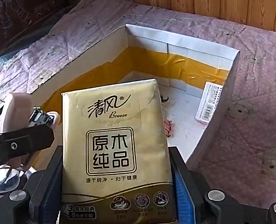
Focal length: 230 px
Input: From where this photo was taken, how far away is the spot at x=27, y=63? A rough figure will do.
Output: Around 0.59 m
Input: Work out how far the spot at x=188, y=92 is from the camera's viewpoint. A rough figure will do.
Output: Around 0.44 m
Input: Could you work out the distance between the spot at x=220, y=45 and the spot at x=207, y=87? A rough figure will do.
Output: Around 0.08 m
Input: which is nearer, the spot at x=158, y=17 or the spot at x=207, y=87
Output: The spot at x=207, y=87
